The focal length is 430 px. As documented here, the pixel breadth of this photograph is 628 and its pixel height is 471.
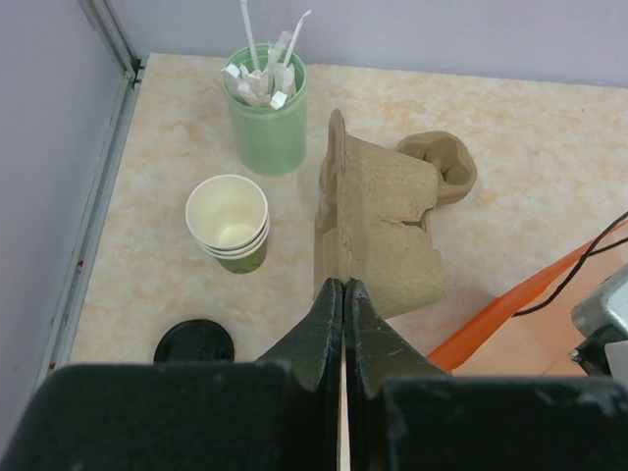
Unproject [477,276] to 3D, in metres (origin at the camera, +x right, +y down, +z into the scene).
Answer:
(0.236, 0.059, 0.595)

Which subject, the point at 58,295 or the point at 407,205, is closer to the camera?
the point at 407,205

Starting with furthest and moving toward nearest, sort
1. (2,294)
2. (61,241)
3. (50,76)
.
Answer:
1. (61,241)
2. (50,76)
3. (2,294)

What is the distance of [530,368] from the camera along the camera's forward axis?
0.54 meters

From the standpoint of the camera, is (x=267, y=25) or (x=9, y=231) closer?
(x=9, y=231)

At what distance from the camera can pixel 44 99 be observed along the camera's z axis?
22.44 inches

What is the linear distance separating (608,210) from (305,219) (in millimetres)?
483

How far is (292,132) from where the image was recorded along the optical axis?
1.902 feet

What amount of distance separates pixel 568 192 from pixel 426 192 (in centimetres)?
60.5

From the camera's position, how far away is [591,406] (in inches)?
1.17

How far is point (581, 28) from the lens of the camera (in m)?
0.65

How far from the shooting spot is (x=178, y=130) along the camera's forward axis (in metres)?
0.68

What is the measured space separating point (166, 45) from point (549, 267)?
0.70 metres

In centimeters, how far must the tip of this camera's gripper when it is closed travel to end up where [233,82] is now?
37.8

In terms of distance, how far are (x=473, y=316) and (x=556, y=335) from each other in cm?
12.0

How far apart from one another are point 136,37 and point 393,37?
1.414ft

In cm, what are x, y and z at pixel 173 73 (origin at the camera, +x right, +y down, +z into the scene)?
(-23.6, -27.4, 73.1)

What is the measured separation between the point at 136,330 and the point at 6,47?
0.36 meters

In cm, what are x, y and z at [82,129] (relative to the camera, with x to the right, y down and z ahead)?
(-34.7, -16.1, 66.3)

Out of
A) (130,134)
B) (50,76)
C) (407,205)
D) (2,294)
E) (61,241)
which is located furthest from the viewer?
(130,134)

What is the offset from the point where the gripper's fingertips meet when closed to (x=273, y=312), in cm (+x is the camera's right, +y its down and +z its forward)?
(-6.4, 8.3, 42.3)

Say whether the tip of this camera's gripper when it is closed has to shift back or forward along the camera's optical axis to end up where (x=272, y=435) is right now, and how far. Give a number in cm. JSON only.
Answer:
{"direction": "back", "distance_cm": 11.7}

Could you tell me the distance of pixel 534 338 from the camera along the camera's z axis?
56.0cm

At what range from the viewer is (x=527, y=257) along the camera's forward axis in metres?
0.61

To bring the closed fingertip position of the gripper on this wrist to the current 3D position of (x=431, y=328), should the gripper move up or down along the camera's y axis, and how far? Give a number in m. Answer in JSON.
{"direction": "down", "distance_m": 0.107}

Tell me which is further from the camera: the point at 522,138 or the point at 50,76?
the point at 522,138

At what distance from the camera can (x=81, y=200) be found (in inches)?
26.18
